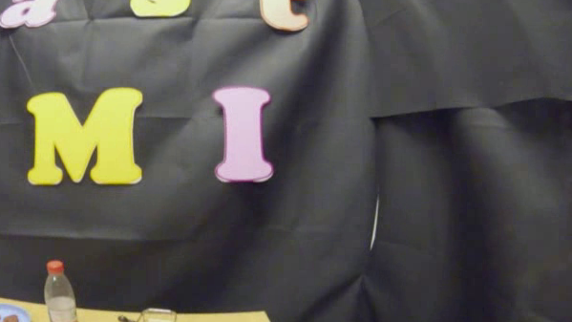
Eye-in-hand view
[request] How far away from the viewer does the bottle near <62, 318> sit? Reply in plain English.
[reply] I'd say 397 millimetres.
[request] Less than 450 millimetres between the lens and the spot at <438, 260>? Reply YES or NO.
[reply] NO
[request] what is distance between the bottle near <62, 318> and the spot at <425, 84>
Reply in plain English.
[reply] Close to 1075 millimetres.
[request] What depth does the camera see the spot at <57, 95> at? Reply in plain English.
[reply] It's about 705 millimetres away.
